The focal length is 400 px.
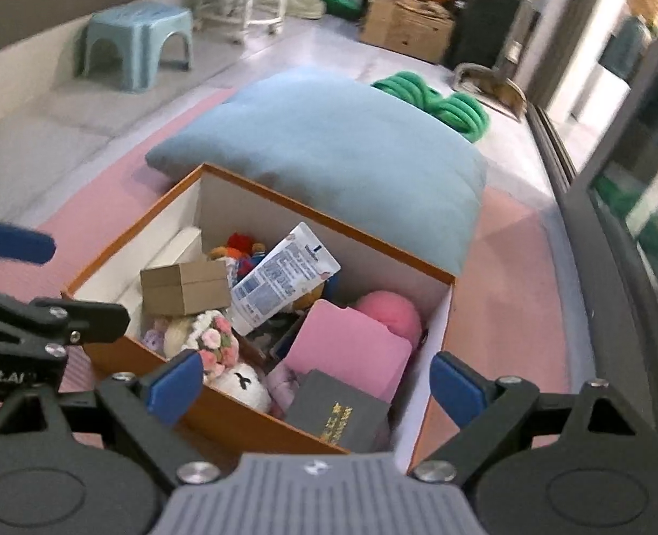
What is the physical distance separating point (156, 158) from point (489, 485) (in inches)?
21.16

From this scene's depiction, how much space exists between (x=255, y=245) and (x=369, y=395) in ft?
0.638

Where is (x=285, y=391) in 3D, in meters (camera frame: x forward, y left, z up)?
(0.312, 0.035, -0.100)

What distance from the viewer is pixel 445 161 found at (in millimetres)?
524

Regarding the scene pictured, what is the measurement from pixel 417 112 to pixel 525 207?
0.293m

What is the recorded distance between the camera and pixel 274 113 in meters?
0.511

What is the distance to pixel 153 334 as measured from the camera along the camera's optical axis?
31.9 cm

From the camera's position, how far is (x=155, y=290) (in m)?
0.317

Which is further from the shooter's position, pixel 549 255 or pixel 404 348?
pixel 549 255

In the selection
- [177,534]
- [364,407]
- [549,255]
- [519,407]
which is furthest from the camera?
[549,255]

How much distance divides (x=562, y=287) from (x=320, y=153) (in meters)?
0.441

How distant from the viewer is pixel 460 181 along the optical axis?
0.507 metres

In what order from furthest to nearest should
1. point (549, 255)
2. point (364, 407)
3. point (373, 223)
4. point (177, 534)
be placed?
point (549, 255)
point (373, 223)
point (364, 407)
point (177, 534)

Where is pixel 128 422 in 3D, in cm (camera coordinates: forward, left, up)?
(6.8, 4.0, -3.1)

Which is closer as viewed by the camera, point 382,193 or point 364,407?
point 364,407

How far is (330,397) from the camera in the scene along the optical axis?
29.0 cm

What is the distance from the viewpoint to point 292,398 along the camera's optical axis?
309 mm

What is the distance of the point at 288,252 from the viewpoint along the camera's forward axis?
0.327 meters

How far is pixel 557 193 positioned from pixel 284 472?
0.909 m

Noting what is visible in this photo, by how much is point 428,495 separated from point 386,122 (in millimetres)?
550

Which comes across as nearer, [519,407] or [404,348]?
[519,407]

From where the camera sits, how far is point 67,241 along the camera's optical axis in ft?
1.410

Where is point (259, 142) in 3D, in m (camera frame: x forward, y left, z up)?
(0.467, 0.084, 0.152)
